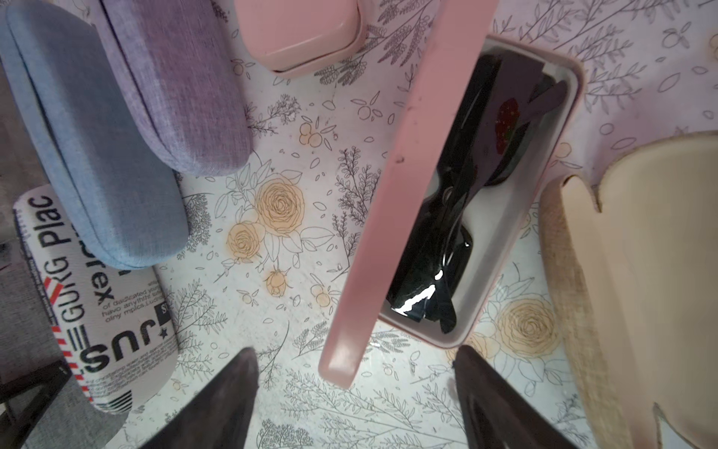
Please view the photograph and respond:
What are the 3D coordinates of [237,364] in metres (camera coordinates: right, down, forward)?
(-0.039, 0.044, 0.083)

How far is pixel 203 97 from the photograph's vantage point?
0.14 metres

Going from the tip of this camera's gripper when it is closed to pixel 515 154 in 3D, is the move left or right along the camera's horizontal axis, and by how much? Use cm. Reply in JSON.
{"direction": "right", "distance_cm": 8.1}

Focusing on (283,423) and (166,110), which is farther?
(283,423)

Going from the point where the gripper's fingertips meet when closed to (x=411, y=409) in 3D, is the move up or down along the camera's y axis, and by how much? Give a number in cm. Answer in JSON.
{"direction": "down", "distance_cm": 8.3}

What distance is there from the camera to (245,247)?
7.44 inches

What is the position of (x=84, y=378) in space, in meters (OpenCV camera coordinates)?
(-0.172, 0.093, 0.159)

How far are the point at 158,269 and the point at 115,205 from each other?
69mm

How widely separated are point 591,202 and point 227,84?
0.714 ft

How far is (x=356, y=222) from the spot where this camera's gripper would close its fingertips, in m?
0.10

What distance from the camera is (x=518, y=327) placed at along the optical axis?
17.7 centimetres

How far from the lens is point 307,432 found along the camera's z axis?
203 mm

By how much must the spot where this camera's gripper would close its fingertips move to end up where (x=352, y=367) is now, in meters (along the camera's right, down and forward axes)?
(-0.002, 0.005, 0.007)

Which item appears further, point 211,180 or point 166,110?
point 211,180

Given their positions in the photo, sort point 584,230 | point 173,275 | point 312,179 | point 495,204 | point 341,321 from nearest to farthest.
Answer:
point 341,321 < point 584,230 < point 495,204 < point 312,179 < point 173,275

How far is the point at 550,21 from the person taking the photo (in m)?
0.15

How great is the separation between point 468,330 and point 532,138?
0.12 metres

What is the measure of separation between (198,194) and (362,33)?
6.00 inches

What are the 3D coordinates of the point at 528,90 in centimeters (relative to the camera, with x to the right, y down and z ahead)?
(7.9, -5.5, 11.4)

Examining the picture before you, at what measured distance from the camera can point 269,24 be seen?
135 millimetres

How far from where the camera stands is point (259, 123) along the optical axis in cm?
17.6

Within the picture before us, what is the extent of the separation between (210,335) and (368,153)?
18.2 centimetres

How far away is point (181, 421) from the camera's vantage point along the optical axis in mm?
63

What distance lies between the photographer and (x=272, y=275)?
190 millimetres

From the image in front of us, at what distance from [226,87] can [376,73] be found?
0.317 feet

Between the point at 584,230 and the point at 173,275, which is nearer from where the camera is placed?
the point at 584,230

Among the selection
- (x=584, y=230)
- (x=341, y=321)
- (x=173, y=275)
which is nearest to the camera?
(x=341, y=321)
